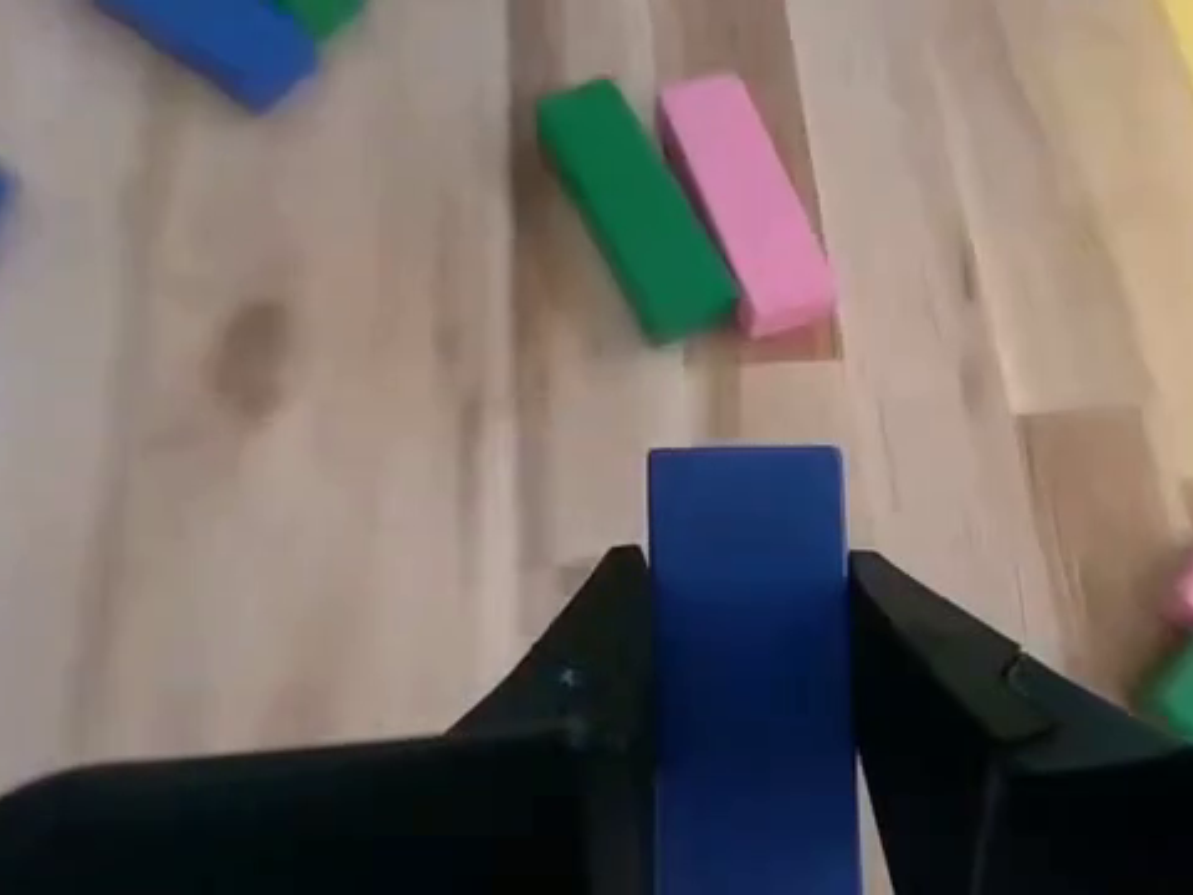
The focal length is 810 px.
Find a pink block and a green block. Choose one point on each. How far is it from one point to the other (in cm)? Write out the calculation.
Pink block: at (722, 150), depth ≈ 21.8 cm
Green block: at (644, 224), depth ≈ 20.8 cm
Gap across the image ≈ 3.0 cm
Depth gap = 21.8 − 20.8 = 1.0 cm
Straight-line distance = √(gap across the image² + depth gap²) = √(3.0² + 1.0²) = 3.2 cm
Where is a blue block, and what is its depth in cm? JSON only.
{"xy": [744, 500], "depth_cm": 9.2}
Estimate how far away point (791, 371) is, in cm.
21.4
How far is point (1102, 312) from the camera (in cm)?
23.1
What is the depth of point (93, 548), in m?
0.18
